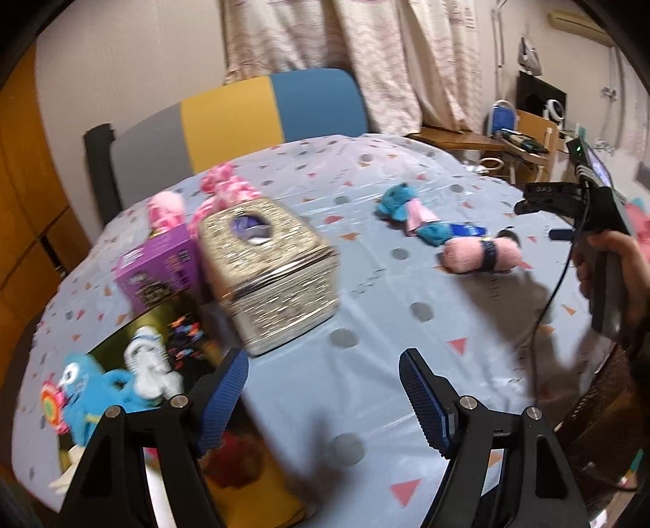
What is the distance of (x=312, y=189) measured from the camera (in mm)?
549

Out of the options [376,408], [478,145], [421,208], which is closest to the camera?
[376,408]

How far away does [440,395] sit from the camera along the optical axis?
7.4cm

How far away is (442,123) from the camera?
3.107ft

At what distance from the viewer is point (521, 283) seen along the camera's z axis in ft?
0.93

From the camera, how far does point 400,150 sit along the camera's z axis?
0.65 metres

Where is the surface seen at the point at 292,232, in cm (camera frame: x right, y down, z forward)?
(-3.0, -5.0, 23.8)

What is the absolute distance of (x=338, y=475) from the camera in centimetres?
15.9

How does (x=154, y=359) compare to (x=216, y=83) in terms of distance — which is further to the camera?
(x=216, y=83)

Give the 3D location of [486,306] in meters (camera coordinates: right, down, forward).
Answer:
(0.209, 0.028, 0.268)

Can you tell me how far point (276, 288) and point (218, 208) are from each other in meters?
0.17

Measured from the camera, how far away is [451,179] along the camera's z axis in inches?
19.66

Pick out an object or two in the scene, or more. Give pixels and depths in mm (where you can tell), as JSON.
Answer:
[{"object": "rolled pink towel", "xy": [481, 254], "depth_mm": 296}, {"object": "white soft toy", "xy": [148, 365], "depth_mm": 202}, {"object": "pink dress", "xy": [410, 213], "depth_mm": 385}, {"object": "chair", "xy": [243, 117], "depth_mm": 757}, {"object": "blue plush monster", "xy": [87, 391]}, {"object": "purple carton", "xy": [160, 270], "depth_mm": 256}]

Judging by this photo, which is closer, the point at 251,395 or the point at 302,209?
the point at 251,395

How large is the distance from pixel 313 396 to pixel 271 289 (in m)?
0.11

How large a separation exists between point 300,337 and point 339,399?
83mm

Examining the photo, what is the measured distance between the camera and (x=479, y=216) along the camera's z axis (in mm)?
418

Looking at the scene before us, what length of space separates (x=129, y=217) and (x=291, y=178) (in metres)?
0.57
